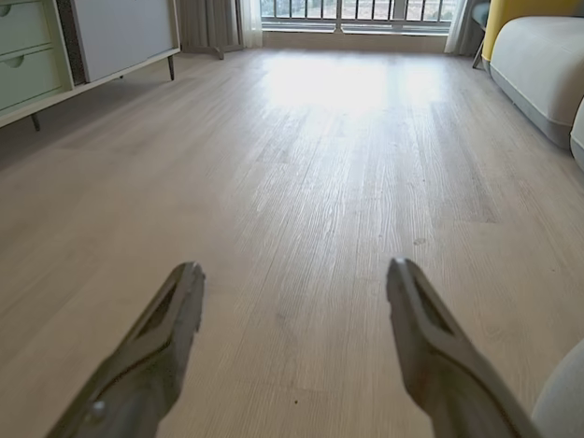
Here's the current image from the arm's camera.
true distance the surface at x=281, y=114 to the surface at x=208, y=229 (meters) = 0.99
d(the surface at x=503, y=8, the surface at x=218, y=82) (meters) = 1.58
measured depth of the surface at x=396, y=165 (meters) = 1.49
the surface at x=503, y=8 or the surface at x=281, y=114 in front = surface at x=281, y=114
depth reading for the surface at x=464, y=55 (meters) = 3.18
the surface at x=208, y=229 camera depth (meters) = 1.15
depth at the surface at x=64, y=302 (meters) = 0.91
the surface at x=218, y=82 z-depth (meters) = 2.50
